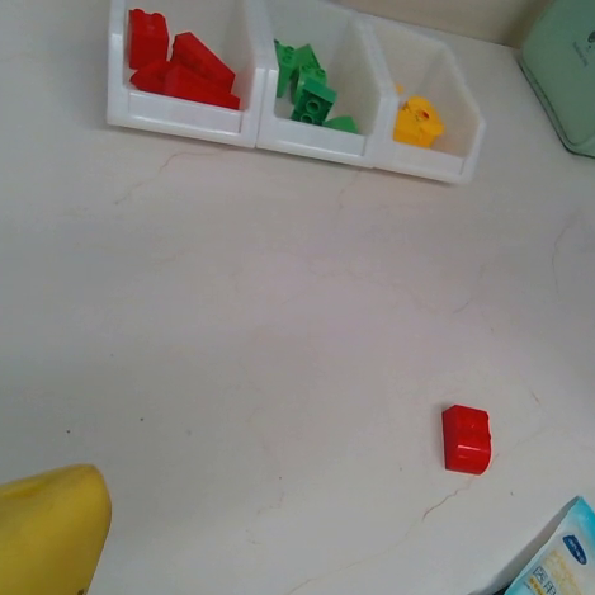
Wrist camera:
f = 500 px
Query: Pick the item nearer the photo's left edge: the red lego near (467, 437) or the green lego near (317, 98)?
Result: the green lego
Query: If the red lego near (467, 437) stays put and the green lego near (317, 98) is nudged so they separate, which way is the green lego near (317, 98) nudged, left or right, as the camera sees it?
Result: left
